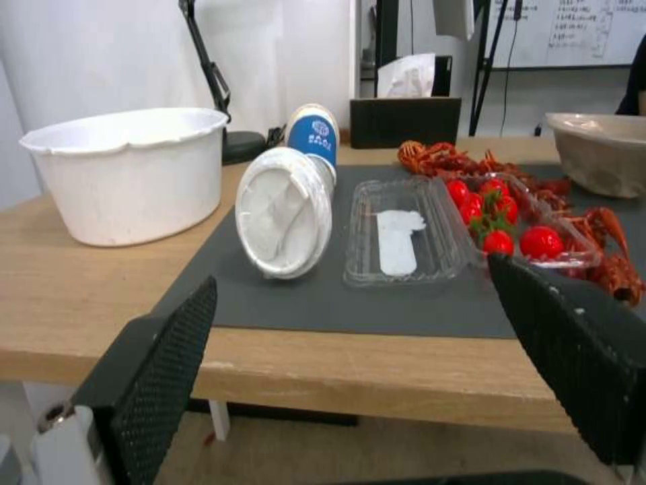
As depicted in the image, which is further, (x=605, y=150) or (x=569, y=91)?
(x=569, y=91)

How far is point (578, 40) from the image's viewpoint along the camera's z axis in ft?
7.513

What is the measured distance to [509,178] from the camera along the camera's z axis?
1.371ft

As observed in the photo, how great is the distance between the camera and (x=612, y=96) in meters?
2.516

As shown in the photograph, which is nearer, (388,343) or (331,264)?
(388,343)

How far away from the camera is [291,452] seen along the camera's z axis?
1044 millimetres

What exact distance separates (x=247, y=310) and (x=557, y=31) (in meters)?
2.881

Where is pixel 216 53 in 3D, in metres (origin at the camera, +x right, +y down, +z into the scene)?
(-0.255, -0.348, 0.791)

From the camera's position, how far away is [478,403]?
0.203 m

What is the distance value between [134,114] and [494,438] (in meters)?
1.206

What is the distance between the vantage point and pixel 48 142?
0.398 metres

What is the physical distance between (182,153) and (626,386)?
0.381 metres

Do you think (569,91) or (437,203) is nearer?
(437,203)

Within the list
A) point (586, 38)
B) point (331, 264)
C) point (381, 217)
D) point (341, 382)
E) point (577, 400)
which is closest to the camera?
point (577, 400)

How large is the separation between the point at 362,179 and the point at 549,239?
0.294 metres

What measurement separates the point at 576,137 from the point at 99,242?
23.78 inches

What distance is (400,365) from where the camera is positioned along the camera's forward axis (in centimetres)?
22.1

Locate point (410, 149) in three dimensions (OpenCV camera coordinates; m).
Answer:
(0.154, -0.126, 0.575)

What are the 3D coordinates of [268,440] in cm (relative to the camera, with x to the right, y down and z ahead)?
(-17.5, 48.0, 108.1)

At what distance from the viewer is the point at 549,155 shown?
24.98 inches

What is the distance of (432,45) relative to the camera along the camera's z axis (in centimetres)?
251.4

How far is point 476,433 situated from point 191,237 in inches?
42.50

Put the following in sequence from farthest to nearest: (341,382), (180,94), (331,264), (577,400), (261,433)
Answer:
(261,433)
(180,94)
(331,264)
(341,382)
(577,400)
